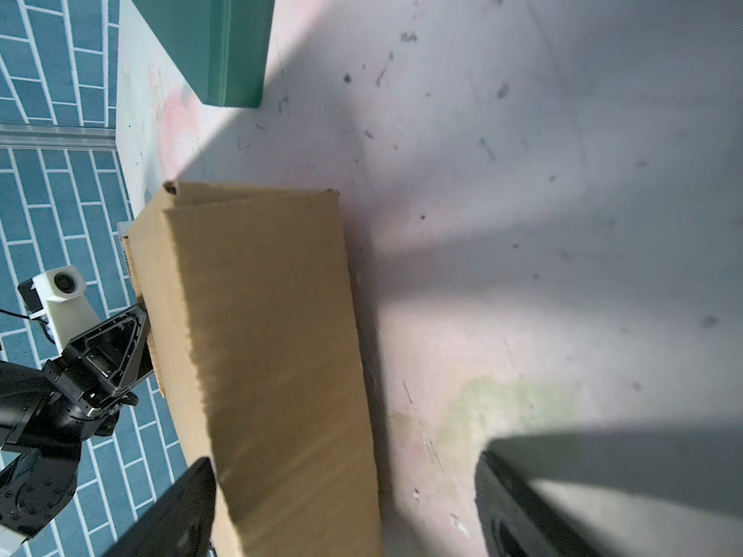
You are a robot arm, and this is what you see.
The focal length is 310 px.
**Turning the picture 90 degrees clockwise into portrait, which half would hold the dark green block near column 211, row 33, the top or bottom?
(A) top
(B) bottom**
A

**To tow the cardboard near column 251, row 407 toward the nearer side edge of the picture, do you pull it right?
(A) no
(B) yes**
A

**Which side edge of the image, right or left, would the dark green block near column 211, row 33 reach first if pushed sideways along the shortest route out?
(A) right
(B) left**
B

